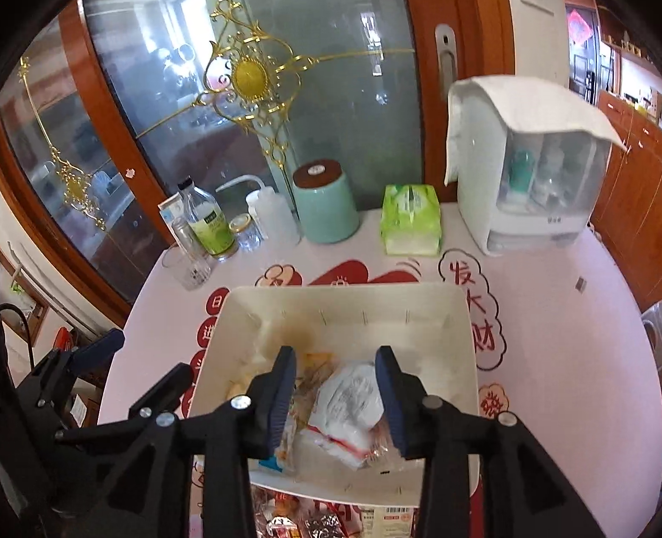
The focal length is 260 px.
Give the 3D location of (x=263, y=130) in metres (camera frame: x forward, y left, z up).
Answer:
(0.443, 0.130, 0.270)

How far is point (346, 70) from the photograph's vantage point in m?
0.358

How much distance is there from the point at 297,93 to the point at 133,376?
0.640m

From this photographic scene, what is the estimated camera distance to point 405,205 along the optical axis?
0.417m

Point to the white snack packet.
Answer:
[349,401]

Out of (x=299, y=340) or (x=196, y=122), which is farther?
(x=196, y=122)

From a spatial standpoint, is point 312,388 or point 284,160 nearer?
point 312,388

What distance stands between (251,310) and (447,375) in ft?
0.972

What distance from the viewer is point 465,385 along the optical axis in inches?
9.04

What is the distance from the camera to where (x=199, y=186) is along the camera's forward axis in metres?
0.525

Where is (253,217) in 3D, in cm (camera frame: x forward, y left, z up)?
(51.2, 16.0, 10.6)

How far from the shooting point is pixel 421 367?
0.309m

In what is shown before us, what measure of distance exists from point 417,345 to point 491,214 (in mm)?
220

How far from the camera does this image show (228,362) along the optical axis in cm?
32.4

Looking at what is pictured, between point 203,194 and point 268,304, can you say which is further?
point 203,194

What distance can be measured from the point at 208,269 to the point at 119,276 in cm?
71.8

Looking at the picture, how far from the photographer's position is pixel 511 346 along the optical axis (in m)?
0.292

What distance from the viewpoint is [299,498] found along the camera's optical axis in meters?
0.223
